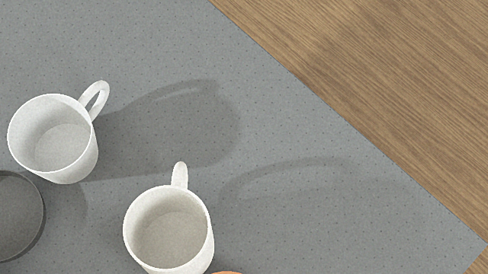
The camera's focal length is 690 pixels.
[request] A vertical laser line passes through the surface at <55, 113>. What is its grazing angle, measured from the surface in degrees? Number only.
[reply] 7
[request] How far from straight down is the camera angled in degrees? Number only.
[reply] 19
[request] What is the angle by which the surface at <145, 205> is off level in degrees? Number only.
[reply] 90
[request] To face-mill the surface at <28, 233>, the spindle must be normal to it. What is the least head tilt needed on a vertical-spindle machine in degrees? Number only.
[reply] 0
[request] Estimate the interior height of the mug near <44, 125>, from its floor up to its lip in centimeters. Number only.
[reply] 6.7
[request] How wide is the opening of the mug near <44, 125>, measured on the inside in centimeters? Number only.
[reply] 8.4
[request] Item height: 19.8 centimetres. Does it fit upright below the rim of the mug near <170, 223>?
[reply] No.
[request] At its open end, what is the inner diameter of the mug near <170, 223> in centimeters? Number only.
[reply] 7.7
